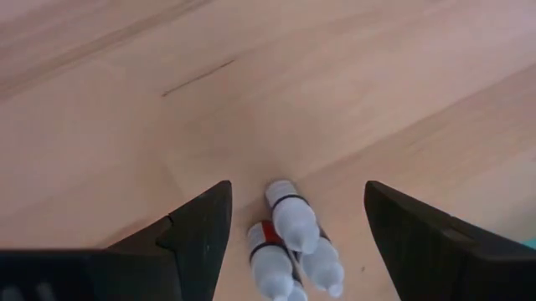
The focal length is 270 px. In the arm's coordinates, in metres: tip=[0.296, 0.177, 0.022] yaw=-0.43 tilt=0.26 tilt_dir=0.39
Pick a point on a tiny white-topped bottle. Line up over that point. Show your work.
Tiny white-topped bottle: pixel (293, 213)
Spot straight below the gripper: (289, 191)
Error right in the picture ≈ -0.001 m
Error up in the picture ≈ -0.006 m
Picture right, in the arm's axes = (cos(yaw), sin(yaw)) = (cos(-0.43), sin(-0.43)) = (0.909, -0.417)
Picture up, in the arm's axes = (-sin(yaw), cos(yaw)) = (0.417, 0.909)
Move = error right · picture right + error up · picture up = -0.001 · (0.909, -0.417) + (-0.006) · (0.417, 0.909) = (-0.003, -0.005) m
Target = tip + move = (0.296, 0.177) + (-0.003, -0.005) = (0.293, 0.172) m
Length of the move = √((-0.003)² + (-0.005)²) = 0.006 m
Already lined up (within 0.02 m)? 0.006 < 0.02, so yes
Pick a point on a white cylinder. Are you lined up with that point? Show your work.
White cylinder: pixel (270, 260)
Spot straight below the gripper: (289, 191)
Error right in the picture ≈ -0.010 m
Error up in the picture ≈ -0.027 m
Picture right, in the arm's axes = (cos(yaw), sin(yaw)) = (cos(-0.43), sin(-0.43)) = (0.909, -0.417)
Picture up, in the arm's axes = (-sin(yaw), cos(yaw)) = (0.417, 0.909)
Move = error right · picture right + error up · picture up = -0.010 · (0.909, -0.417) + (-0.027) · (0.417, 0.909) = (-0.020, -0.020) m
Target = tip + move = (0.296, 0.177) + (-0.020, -0.020) = (0.276, 0.157) m
Length of the move = √((-0.020)² + (-0.020)²) = 0.028 m
Lined up (within 0.02 m)? 0.028 ≥ 0.02, so no
